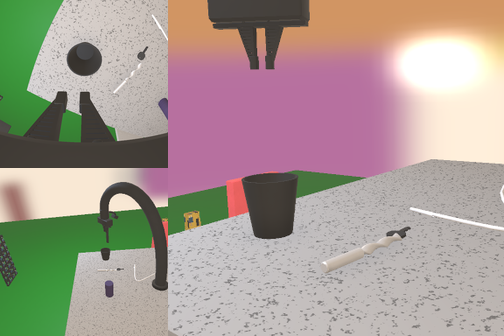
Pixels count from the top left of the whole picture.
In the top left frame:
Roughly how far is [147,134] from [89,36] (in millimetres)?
591

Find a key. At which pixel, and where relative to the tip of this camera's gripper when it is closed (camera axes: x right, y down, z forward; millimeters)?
(142, 54), offset (188, -102, 194)

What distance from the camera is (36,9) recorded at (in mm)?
995

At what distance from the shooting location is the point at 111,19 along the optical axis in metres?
0.264

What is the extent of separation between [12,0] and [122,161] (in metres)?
1.609

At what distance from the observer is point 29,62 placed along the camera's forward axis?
1.328 m

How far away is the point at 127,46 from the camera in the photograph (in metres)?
0.300

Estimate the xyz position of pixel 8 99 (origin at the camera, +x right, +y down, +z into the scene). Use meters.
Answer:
(-1.324, 0.269, 1.681)

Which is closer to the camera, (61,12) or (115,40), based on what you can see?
(61,12)

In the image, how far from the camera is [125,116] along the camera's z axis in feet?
1.458

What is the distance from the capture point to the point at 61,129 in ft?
6.569

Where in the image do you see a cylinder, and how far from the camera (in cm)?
(167,109), 34.5 cm

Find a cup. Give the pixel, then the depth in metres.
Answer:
(84, 59), 0.322 metres

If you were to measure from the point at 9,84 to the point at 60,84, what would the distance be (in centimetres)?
159.3

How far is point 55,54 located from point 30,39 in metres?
1.111

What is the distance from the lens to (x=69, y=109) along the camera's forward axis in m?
0.430

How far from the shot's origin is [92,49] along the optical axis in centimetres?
30.7

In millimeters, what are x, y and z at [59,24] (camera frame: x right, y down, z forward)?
(-66, -162, 275)
